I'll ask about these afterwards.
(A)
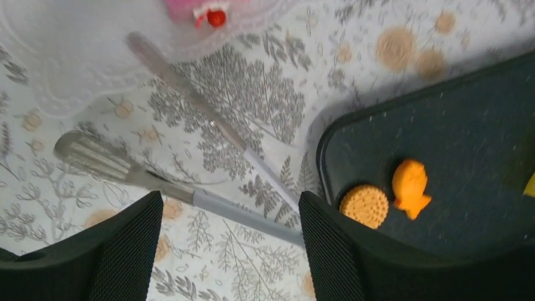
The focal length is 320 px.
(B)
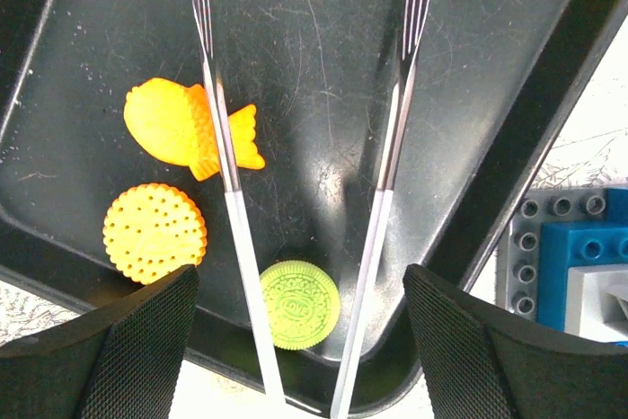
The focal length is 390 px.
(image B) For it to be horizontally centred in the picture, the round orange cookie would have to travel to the right.
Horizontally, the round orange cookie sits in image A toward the right.
